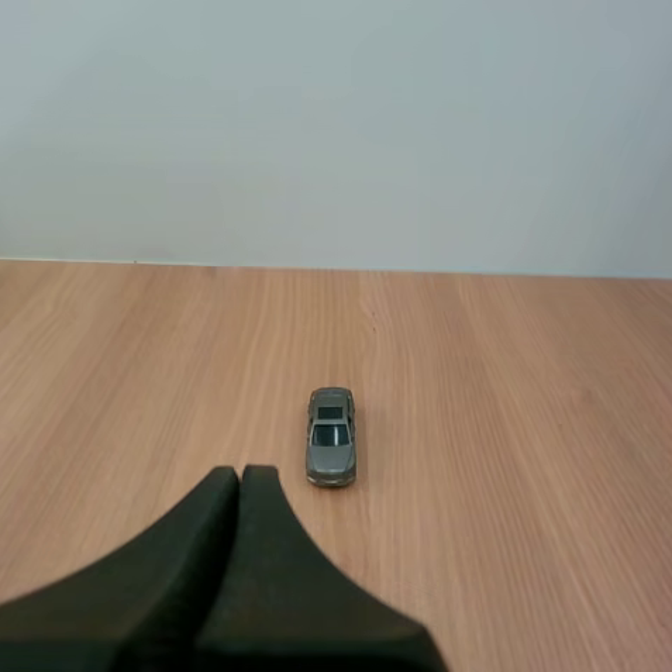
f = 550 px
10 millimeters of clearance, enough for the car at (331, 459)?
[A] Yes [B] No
[B] No

